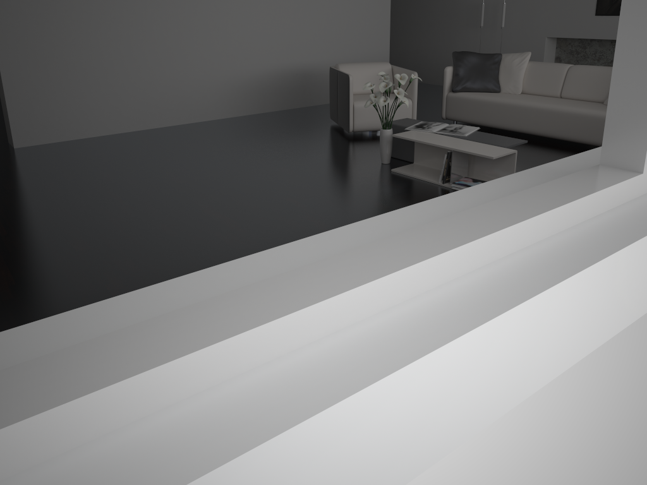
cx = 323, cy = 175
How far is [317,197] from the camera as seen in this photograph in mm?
4063

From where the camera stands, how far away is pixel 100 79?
236 inches

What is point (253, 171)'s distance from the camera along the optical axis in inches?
186

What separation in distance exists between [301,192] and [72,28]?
3287 mm

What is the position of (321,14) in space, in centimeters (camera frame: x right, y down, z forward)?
(-3, -219, 753)

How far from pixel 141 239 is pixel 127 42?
3.43m

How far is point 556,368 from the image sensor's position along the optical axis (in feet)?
6.75

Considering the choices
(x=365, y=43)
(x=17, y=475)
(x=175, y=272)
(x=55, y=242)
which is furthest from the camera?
(x=365, y=43)

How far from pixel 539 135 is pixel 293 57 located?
11.1 ft

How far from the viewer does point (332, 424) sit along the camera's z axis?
136cm

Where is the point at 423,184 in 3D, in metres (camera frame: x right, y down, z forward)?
(0.78, 0.06, 4.33)

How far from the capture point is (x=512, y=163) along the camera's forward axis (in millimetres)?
4085

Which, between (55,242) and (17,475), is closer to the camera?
(17,475)

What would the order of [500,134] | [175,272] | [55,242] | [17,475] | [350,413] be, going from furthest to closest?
[500,134]
[55,242]
[175,272]
[350,413]
[17,475]

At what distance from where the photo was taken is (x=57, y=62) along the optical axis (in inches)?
224

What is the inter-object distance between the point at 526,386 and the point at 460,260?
1.22 meters

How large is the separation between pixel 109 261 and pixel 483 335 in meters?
2.18

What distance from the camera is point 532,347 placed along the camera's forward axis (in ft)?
6.25

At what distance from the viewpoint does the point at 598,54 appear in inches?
300

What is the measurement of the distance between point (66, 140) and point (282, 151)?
7.90ft

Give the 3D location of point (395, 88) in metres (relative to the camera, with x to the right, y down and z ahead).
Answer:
(0.82, -1.01, 6.39)

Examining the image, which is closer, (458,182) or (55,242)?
(55,242)
